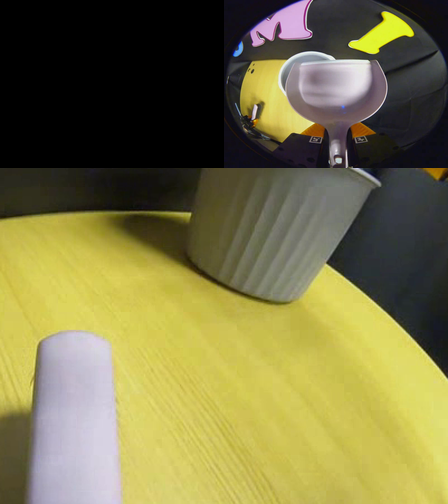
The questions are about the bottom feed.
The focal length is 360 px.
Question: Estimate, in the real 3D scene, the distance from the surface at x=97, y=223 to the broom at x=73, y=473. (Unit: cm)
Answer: Approx. 48.9 cm.

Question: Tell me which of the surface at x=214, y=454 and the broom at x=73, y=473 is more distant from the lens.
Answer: The surface at x=214, y=454.

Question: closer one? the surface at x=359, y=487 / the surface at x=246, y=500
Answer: The surface at x=246, y=500.

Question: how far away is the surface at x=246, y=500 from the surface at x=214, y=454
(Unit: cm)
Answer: Approx. 4.4 cm.

